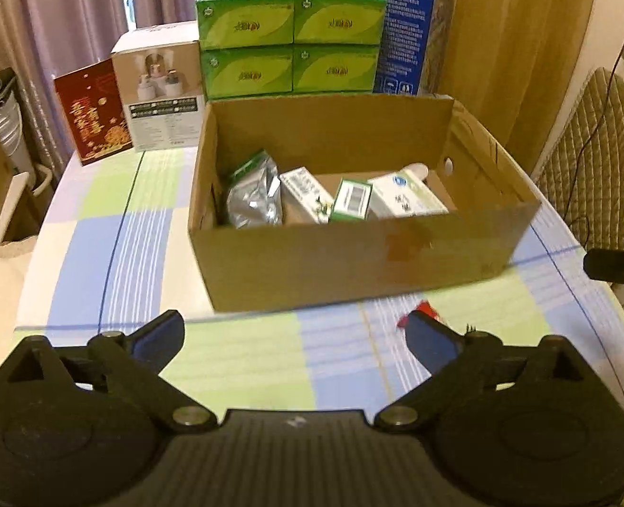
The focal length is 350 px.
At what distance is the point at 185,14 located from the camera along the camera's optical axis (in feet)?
3.594

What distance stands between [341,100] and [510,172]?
22.3 cm

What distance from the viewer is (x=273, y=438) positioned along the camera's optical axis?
0.056 metres

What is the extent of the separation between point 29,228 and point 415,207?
1.418 meters

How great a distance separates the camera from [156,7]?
40.07 inches

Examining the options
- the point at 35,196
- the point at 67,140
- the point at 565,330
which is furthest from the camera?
the point at 67,140

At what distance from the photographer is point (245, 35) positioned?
41.8 cm

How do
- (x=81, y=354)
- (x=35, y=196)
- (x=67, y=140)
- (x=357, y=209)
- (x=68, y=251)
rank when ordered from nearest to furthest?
(x=81, y=354) < (x=357, y=209) < (x=68, y=251) < (x=35, y=196) < (x=67, y=140)

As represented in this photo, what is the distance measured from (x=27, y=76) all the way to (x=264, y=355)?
1513mm

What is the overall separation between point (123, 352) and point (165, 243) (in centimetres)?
36.4

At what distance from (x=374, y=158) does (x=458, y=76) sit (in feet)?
1.359

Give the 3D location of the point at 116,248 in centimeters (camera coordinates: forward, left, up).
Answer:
(40.4, 24.9, 0.3)

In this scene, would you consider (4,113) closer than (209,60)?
No

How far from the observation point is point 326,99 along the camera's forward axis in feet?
1.349

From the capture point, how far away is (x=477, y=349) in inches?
3.44

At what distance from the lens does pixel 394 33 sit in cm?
46.8

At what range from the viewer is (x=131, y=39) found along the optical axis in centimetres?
41.2

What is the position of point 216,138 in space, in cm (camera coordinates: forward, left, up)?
(39.8, 11.3, 13.6)

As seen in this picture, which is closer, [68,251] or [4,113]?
[68,251]

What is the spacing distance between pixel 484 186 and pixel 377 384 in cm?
27.1

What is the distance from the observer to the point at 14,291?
0.632 metres

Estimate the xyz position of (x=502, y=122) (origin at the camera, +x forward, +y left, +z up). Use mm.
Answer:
(831, -531, 350)

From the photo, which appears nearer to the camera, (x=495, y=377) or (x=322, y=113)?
(x=495, y=377)
